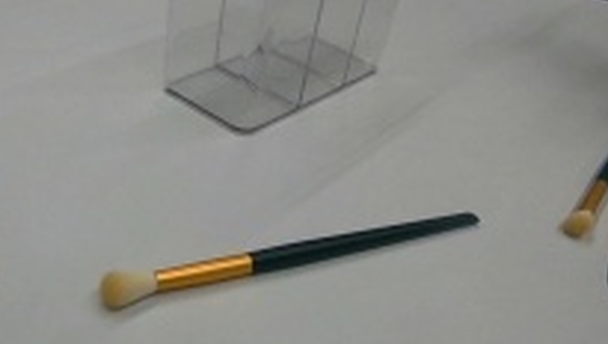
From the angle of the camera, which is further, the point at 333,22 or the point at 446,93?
the point at 446,93

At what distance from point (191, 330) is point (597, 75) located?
1.172 ft

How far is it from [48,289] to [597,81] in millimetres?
379

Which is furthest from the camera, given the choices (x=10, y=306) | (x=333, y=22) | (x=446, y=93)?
(x=446, y=93)

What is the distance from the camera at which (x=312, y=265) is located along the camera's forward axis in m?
0.24

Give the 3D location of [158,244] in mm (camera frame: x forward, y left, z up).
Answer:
(236, 55, -27)

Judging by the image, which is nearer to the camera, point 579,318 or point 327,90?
point 579,318

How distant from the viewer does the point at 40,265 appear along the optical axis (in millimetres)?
216

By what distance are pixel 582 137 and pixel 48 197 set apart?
0.936 feet

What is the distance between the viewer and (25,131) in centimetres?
27.8

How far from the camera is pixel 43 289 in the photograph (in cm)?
20.7

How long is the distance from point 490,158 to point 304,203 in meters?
0.11

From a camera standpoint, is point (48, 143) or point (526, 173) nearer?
point (48, 143)

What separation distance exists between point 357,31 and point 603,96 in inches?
7.17

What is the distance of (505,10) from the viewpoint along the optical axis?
1.742ft

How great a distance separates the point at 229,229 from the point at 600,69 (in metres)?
0.33

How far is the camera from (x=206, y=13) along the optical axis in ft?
0.98

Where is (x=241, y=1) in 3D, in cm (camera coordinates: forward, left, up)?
(28.9, 2.9, 7.6)

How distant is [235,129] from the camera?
12.24 inches

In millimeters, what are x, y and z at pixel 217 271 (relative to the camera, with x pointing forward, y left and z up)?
(222, 30, -35)

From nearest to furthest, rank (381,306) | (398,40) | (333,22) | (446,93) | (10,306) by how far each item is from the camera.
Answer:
(10,306), (381,306), (333,22), (446,93), (398,40)

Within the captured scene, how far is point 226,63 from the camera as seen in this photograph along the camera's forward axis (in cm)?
30.7

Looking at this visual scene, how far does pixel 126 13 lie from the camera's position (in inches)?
15.74
